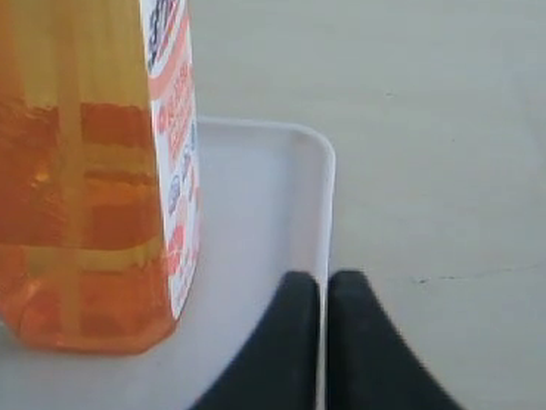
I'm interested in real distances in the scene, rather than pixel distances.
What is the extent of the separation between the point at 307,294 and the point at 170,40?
0.513ft

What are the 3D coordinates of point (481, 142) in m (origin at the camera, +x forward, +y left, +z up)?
(0.430, -0.126, 0.037)

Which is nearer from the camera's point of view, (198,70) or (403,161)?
(403,161)

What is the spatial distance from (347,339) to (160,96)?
0.17 meters

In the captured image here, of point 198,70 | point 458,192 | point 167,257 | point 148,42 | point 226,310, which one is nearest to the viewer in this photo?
point 148,42

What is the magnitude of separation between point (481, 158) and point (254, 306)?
16.8 centimetres

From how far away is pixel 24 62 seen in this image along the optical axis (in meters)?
0.23

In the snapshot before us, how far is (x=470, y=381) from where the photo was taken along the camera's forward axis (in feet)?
1.02

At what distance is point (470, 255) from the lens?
1.188 ft

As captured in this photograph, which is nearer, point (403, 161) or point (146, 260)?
point (146, 260)

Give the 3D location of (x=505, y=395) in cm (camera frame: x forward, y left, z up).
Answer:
(30.5, -9.6, -7.9)

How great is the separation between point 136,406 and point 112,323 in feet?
0.11

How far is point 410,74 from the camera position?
1.597 ft

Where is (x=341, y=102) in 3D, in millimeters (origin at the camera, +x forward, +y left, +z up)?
(462, -44, 66)

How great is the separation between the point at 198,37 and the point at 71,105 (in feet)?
0.98

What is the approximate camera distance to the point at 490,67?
1.618 feet

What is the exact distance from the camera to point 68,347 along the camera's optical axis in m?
0.32

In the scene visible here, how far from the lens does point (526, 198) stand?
392 millimetres

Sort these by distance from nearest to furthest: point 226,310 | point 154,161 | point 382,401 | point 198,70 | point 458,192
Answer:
1. point 382,401
2. point 154,161
3. point 226,310
4. point 458,192
5. point 198,70

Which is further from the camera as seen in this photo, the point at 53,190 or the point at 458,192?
the point at 458,192

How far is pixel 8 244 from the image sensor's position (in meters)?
0.28

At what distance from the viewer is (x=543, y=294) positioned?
34.4 centimetres
